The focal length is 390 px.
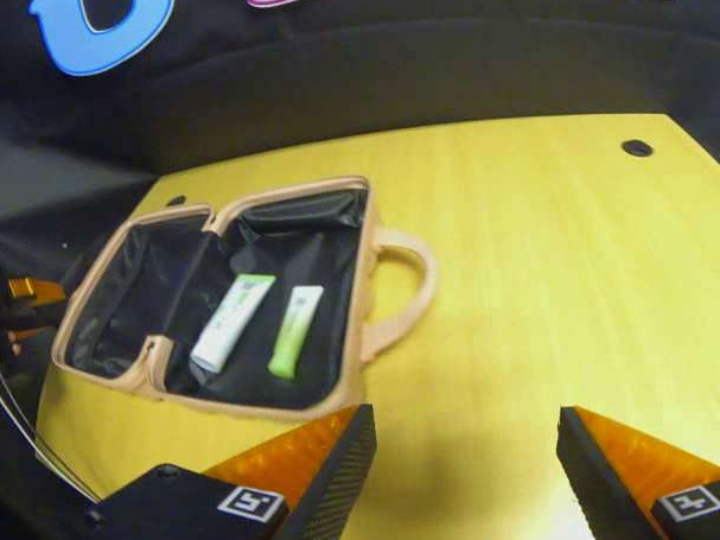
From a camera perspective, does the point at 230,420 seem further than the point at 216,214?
No

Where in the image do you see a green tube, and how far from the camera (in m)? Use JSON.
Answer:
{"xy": [295, 331], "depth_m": 0.401}

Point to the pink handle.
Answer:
(411,288)

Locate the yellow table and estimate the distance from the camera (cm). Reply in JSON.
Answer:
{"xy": [597, 288], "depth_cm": 34.0}

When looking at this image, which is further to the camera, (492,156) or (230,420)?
(492,156)

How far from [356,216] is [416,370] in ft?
0.758

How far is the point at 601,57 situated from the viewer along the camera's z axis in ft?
1.422

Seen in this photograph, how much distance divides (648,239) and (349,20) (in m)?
0.529

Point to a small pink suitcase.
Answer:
[137, 372]

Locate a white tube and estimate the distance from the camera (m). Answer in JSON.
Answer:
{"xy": [231, 322], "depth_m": 0.426}

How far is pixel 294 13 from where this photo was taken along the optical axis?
42.9 centimetres

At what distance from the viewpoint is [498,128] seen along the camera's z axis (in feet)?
1.966

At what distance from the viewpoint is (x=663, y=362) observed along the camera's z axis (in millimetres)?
260

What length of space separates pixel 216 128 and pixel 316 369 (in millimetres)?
532

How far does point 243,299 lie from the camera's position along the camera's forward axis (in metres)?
0.452

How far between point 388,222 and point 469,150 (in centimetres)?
21.1

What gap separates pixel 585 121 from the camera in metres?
0.556

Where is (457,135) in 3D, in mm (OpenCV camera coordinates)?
(160, -265, 610)

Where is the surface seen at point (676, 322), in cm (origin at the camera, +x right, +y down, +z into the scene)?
(30.6, 6.6, 27.9)

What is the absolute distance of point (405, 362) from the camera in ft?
1.171

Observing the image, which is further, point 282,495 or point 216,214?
point 216,214

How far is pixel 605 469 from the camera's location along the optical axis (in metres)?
0.081
